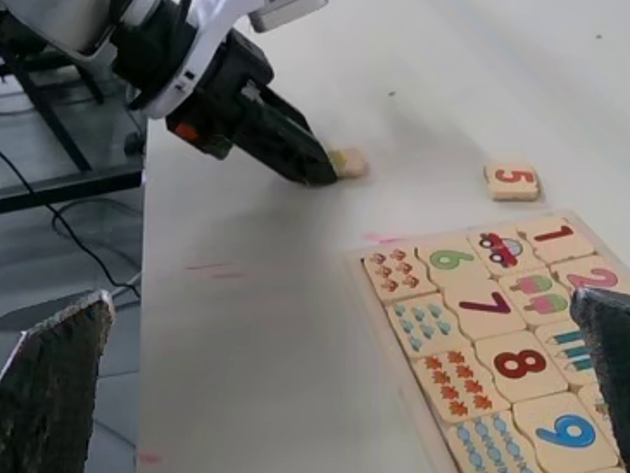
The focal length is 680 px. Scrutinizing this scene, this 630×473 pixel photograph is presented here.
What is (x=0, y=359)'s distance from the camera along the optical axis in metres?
0.068

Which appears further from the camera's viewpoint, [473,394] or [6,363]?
[473,394]

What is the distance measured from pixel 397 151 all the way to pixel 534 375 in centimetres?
20.0

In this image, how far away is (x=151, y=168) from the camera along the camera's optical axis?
44.7cm

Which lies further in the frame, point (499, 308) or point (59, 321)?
point (499, 308)

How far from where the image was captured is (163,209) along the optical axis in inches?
15.99

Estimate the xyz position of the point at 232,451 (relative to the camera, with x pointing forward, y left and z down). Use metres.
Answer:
(0.260, 0.033, 0.085)

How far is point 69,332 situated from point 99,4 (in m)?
0.289

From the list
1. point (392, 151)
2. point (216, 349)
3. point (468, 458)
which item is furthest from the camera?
point (392, 151)

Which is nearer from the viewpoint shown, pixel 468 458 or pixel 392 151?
pixel 468 458

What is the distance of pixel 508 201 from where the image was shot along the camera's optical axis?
0.388 metres

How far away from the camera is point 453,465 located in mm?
248

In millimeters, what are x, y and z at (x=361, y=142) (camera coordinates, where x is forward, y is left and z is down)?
(452, -30, -61)

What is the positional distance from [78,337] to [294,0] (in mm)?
309

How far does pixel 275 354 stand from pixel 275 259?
0.069 m

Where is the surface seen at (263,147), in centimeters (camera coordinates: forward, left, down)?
(39.3, 3.0, -5.1)

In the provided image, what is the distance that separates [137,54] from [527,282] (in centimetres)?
22.8

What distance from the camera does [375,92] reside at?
0.511 metres

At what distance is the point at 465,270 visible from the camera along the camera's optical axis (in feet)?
1.097

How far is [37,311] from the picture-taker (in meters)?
0.083

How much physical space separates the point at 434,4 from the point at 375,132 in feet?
0.853

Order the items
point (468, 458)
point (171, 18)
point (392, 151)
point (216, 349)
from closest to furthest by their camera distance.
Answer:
point (468, 458) → point (216, 349) → point (171, 18) → point (392, 151)

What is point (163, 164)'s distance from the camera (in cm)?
45.0
